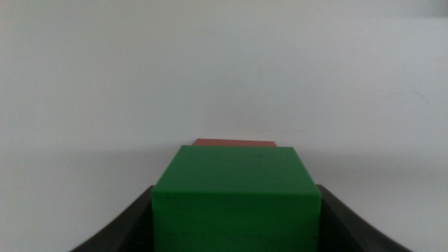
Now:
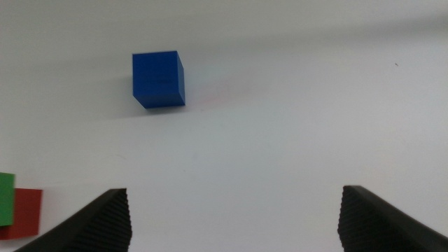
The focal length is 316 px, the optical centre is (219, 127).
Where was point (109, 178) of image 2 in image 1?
[385, 137]
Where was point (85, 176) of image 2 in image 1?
[341, 129]
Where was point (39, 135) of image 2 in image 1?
[253, 43]
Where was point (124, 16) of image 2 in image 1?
out of view
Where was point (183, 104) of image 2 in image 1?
out of view
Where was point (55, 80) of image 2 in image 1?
out of view
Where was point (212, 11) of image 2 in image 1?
out of view
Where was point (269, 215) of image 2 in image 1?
out of view
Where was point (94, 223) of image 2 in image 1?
on the gripper
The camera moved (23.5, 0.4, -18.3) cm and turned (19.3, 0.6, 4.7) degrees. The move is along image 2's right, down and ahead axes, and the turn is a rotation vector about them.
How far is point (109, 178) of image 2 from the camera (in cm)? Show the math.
In image 1: (385, 137)
Lens distortion: small
With the camera's turn undone = (385, 137) rotated by (-19.3, -0.6, -4.7) degrees = (396, 234)
Shift in x = 396 - 109 = 287 px
Pixels from centre = 396 - 219 = 177 px
Depth = (focal length * move right - pixels from centre * move ahead) / shift = (316 * 23.5 - 177 * (-18.3)) / 287 = (7426 - (-3239.1)) / 287 = 10665.1 / 287 = 37.2 cm
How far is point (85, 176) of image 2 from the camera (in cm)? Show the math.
In image 1: (341, 129)
Lens distortion: small
With the camera's turn undone = (341, 129) rotated by (-19.3, -0.6, -4.7) degrees = (348, 229)
Shift in x = 348 - 85 = 263 px
Pixels from centre = 348 - 219 = 129 px
Depth = (focal length * move right - pixels from centre * move ahead) / shift = (316 * 23.5 - 129 * (-18.3)) / 263 = (7426 - (-2360.7)) / 263 = 9786.7 / 263 = 37.2 cm
